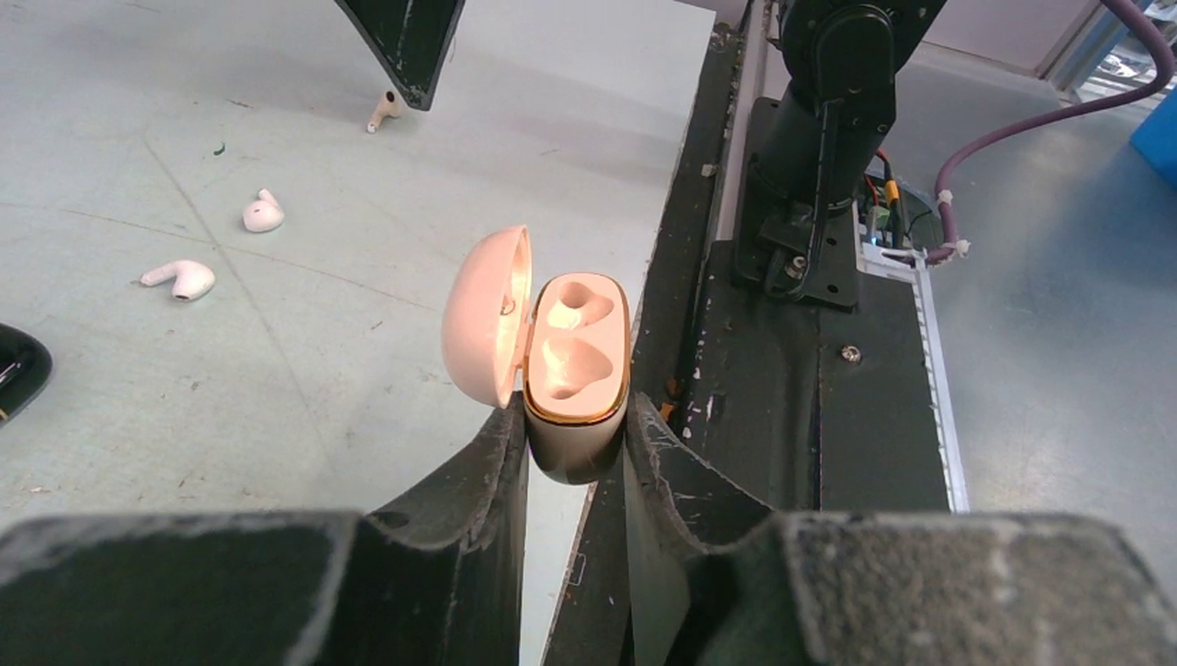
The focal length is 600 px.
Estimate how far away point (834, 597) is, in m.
0.033
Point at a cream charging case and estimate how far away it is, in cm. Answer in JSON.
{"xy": [561, 340], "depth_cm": 13.4}
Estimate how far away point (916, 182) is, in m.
0.424
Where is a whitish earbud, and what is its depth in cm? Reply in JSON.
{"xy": [193, 276], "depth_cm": 26.4}
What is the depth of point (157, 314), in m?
0.261
